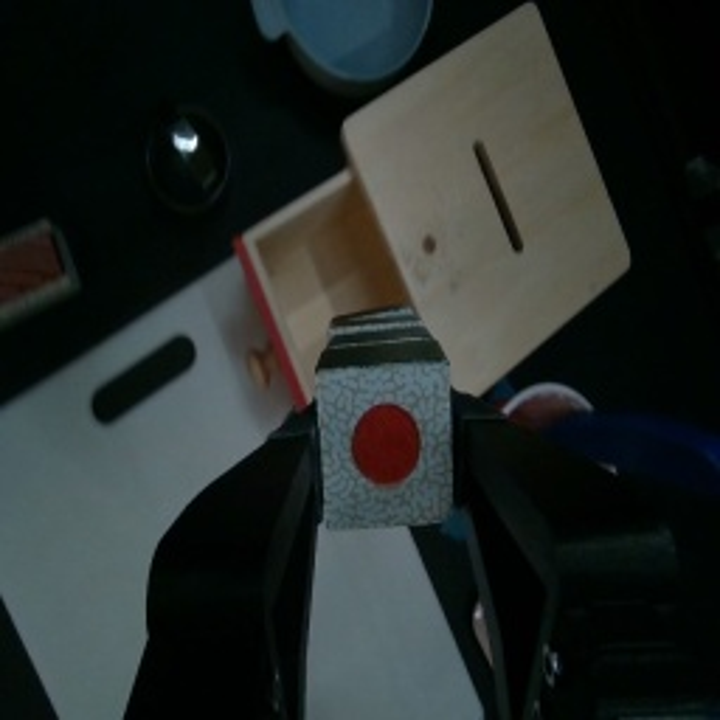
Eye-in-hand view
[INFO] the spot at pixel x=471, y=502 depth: 11.9 cm
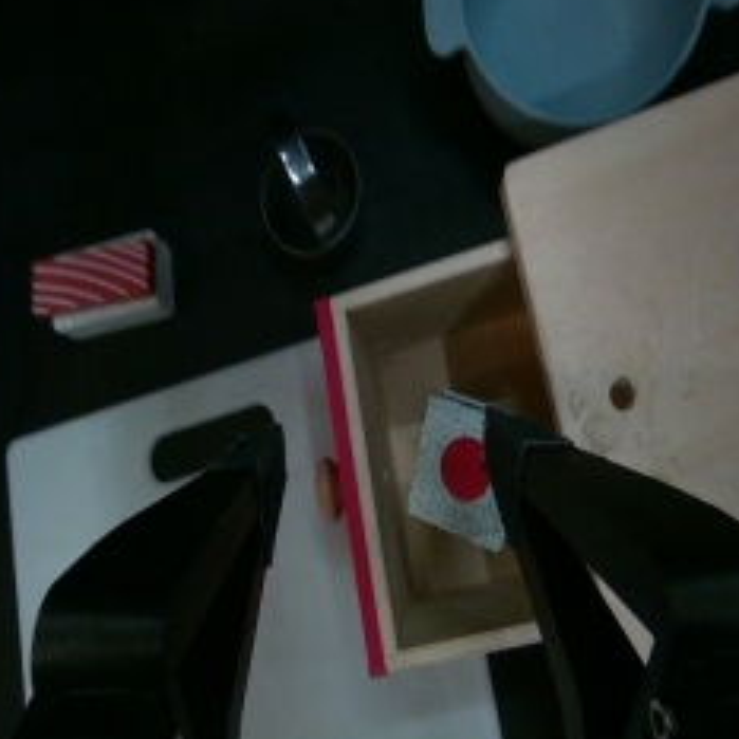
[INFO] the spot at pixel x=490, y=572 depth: 28.9 cm
